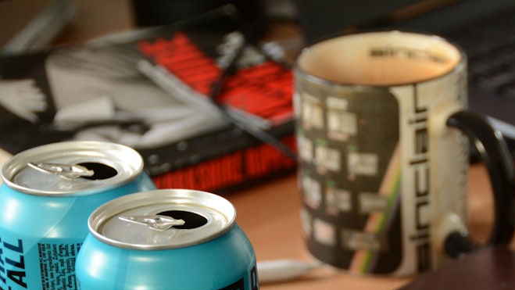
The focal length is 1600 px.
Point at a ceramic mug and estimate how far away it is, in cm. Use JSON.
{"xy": [392, 153], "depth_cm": 73.2}
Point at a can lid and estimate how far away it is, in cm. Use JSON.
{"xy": [162, 219], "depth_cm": 57.4}
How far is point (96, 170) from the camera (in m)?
0.616
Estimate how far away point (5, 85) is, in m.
0.834
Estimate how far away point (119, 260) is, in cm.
55.8
